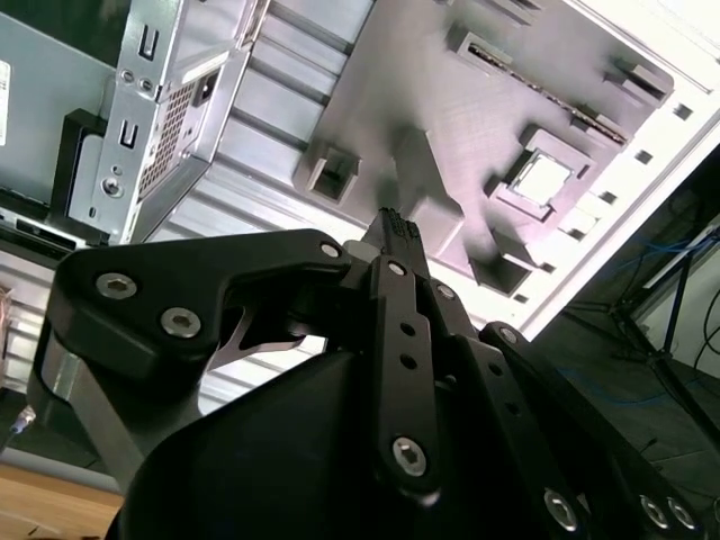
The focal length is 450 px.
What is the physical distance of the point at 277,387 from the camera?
0.247ft

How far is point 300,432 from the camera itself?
6.9 centimetres

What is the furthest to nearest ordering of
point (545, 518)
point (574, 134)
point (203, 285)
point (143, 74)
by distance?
point (574, 134), point (143, 74), point (203, 285), point (545, 518)

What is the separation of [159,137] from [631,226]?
38.3 cm

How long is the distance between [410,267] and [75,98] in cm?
15.9

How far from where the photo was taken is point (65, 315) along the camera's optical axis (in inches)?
2.79

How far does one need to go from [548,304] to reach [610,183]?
12.9 centimetres

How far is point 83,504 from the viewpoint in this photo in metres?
0.846

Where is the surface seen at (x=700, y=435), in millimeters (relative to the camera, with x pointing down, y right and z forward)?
(712, 1441, 1859)

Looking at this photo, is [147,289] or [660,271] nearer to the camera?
[147,289]

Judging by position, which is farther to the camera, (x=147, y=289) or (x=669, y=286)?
(x=669, y=286)

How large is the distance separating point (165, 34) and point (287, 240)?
10.2 cm

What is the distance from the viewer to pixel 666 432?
1.855 metres

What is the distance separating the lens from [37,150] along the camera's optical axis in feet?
0.642

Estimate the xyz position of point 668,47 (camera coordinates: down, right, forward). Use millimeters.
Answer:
(-155, 219, 311)

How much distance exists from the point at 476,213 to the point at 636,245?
4.065 feet

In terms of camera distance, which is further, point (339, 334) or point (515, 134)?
point (515, 134)

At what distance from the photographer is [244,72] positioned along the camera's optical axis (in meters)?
0.322

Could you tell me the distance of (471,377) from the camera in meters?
0.092

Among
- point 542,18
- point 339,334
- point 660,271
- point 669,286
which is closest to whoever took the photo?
point 339,334

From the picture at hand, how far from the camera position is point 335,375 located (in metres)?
0.084

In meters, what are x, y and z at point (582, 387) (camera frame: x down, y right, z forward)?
(0.461, 0.856, 1.696)

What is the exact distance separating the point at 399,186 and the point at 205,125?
158 mm
